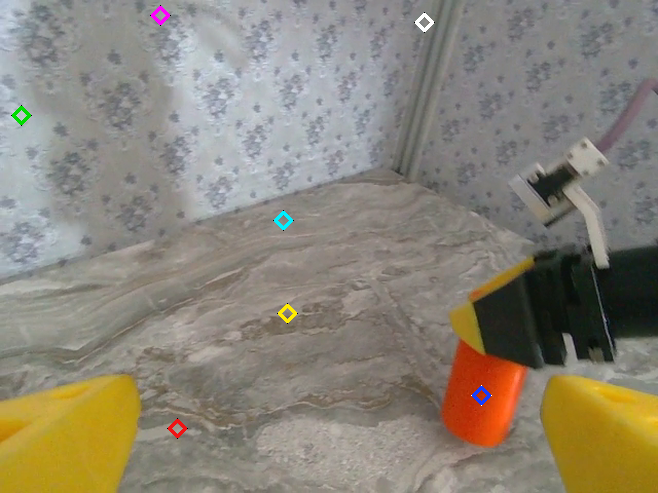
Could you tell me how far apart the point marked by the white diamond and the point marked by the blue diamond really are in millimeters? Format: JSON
{"result_mm": 646}
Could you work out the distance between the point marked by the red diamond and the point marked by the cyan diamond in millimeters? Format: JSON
{"result_mm": 336}
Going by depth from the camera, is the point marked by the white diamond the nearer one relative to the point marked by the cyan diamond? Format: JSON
{"result": false}
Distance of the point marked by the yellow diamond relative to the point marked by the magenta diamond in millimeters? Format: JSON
{"result_mm": 330}
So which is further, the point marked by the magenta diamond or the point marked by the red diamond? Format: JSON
{"result": "point marked by the magenta diamond"}
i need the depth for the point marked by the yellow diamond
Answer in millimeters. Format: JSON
{"result_mm": 434}
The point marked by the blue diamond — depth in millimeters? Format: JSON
{"result_mm": 292}
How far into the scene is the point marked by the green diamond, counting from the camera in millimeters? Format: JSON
{"result_mm": 359}
